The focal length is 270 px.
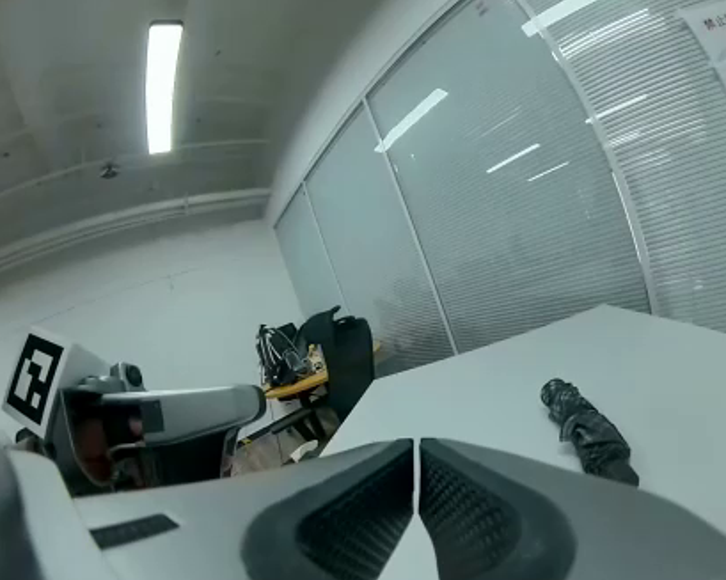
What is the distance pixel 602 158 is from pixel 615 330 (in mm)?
656

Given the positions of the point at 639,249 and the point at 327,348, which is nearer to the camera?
the point at 639,249

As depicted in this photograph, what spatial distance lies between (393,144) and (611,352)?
4.865 feet

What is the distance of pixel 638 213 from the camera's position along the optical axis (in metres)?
0.63

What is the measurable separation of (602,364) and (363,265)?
1.65m

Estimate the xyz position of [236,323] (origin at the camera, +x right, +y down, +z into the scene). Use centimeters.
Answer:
(-129.2, 33.4, 271.7)

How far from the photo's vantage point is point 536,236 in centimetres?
97.4

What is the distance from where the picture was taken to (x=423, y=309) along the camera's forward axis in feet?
5.31

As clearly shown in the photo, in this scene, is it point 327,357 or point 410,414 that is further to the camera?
point 327,357

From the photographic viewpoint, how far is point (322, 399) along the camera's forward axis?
1.69m

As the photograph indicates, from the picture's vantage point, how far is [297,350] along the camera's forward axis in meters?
1.83

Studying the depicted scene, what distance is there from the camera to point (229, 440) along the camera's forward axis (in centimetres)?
16.7

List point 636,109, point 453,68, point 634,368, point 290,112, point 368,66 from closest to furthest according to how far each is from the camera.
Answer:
point 634,368 < point 636,109 < point 453,68 < point 368,66 < point 290,112

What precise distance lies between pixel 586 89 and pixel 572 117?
12.6 cm

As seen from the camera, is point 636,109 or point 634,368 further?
point 636,109

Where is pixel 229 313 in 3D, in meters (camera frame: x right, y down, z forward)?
(-1.364, 0.226, 2.711)

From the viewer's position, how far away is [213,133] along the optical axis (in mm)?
2261

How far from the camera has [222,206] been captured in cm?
254.5

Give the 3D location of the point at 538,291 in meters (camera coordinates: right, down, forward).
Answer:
(0.774, 0.005, 1.026)

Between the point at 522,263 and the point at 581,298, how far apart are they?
0.30m

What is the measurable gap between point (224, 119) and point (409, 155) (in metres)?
1.90

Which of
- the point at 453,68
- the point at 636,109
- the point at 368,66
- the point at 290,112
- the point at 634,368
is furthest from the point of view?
the point at 290,112

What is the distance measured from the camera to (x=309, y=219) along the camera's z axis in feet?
7.78
